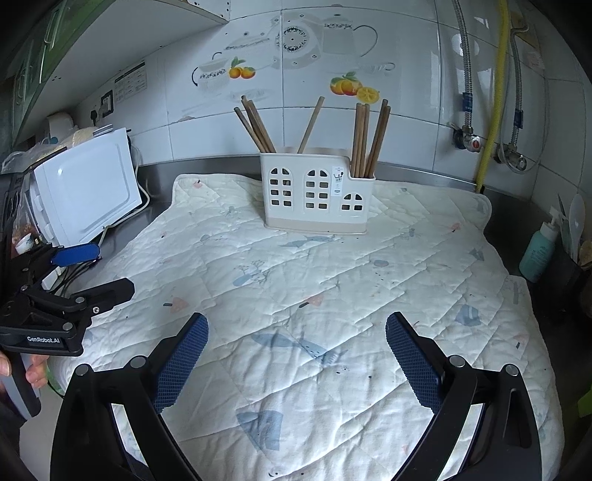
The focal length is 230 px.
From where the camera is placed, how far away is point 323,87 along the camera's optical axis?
14.39 inches

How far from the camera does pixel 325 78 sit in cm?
35.4

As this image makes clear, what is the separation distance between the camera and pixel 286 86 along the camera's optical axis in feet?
1.241

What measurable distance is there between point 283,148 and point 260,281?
1.015 feet

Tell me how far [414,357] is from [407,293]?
0.223 metres

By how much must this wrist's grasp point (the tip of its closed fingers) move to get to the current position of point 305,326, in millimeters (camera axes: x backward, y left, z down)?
(-111, -10, 45)

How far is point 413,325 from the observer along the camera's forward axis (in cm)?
23.2

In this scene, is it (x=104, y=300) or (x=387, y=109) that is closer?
(x=104, y=300)

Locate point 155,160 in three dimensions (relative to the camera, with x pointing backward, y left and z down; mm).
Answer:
(-547, 417, -273)

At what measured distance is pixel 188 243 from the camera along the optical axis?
1.250ft

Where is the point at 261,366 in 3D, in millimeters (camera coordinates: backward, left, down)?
(-200, 32, 112)

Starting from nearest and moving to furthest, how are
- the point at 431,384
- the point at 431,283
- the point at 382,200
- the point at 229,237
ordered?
the point at 431,384 < the point at 431,283 < the point at 229,237 < the point at 382,200

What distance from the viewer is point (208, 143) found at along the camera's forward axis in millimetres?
489

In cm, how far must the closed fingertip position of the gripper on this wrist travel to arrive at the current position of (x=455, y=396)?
9.6

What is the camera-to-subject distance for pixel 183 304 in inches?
10.37

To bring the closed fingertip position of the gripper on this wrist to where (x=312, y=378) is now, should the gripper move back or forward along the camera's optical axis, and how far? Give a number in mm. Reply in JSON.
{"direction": "forward", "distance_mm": 61}

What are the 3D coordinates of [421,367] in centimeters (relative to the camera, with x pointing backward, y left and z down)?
(-7.1, -4.9, 4.5)

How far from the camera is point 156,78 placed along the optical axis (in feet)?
1.292

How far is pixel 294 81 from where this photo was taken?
0.369 meters

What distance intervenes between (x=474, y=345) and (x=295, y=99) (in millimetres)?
515

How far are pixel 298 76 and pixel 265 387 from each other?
1.680 feet

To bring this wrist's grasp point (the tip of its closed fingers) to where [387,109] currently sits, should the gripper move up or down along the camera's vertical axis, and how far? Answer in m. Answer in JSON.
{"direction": "up", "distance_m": 0.220}

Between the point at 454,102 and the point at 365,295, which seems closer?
the point at 365,295

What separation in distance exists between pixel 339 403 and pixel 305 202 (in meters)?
0.303

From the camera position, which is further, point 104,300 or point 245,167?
point 245,167

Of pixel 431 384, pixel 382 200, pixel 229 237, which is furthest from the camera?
pixel 382 200

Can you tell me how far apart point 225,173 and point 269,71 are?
0.853 ft
